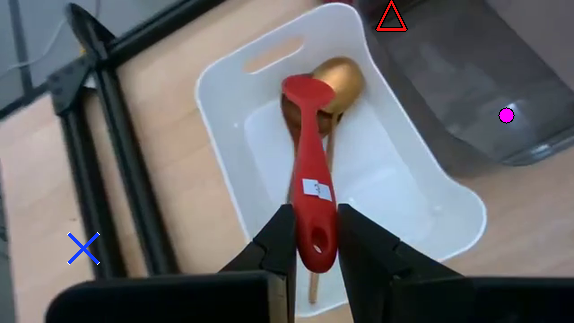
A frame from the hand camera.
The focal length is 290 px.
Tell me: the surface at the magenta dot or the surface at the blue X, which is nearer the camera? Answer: The surface at the magenta dot, by the look of it.
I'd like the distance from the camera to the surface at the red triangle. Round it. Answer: 11 inches or so.
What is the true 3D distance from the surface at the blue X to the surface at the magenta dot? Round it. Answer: The distance is about 17 inches.
